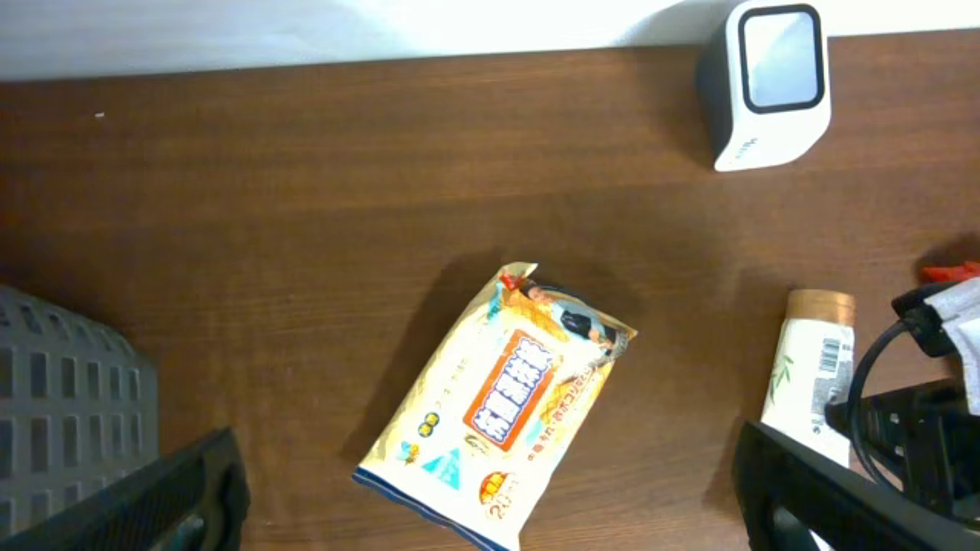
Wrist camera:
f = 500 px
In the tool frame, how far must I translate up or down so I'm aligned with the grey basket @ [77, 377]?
Move the gripper 11.6 centimeters down.
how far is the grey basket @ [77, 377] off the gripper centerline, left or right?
My estimate is 25.5 centimeters to the left.
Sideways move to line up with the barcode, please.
27.2 centimeters to the right, approximately.
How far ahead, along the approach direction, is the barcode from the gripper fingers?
26.0 centimeters.
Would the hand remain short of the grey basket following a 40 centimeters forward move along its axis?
nope
